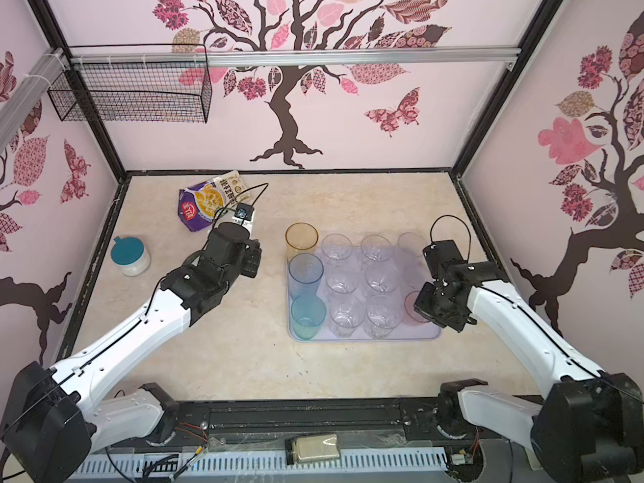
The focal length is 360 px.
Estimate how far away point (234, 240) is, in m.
0.587
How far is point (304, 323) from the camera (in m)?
0.898
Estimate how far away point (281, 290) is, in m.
0.952
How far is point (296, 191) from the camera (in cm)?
119.2
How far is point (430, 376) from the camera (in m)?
0.825
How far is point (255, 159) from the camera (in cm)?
123.5
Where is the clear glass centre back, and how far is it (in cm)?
(383, 317), 89.3 cm
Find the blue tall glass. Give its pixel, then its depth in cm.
(303, 278), 81.8 cm
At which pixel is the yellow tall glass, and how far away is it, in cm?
(303, 238), 90.5 cm
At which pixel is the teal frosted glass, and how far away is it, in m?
(307, 312), 0.888 m
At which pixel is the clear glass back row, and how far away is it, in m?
(382, 279), 0.902 m
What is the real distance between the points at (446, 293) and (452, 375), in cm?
32.8
